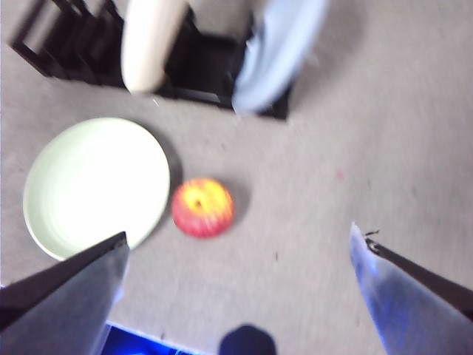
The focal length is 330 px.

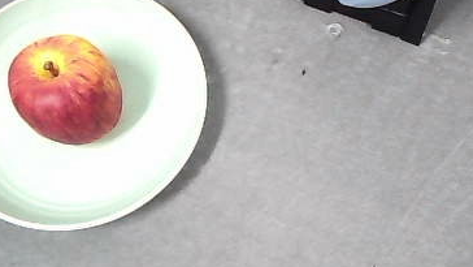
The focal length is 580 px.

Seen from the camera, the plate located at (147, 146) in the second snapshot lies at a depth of 0.438 meters.
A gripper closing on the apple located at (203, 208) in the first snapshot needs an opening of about 0.073 meters.
